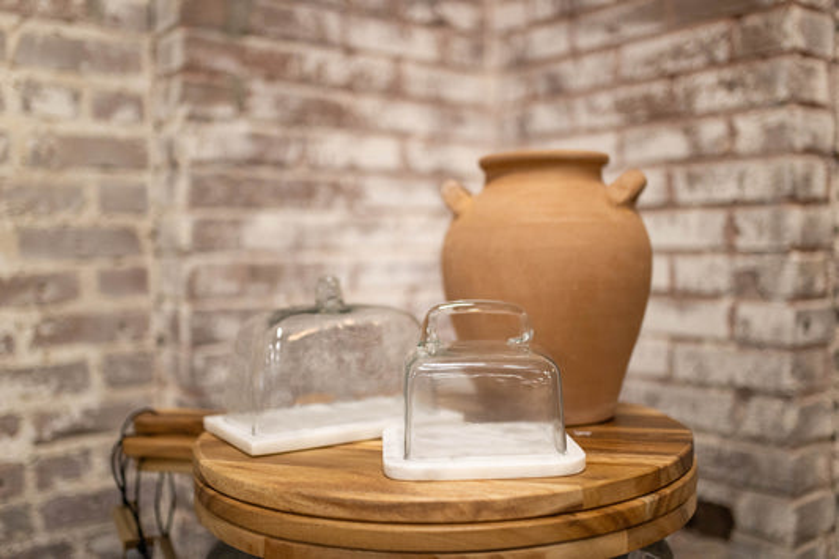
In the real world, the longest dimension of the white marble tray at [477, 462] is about 15.9 cm.
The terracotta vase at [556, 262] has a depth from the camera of 106.0 cm.
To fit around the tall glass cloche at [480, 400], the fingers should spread 15.0 cm.
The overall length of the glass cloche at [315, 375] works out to 22.2 cm.
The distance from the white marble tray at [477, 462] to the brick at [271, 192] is 57.0 cm.
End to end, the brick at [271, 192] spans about 20.6 cm.
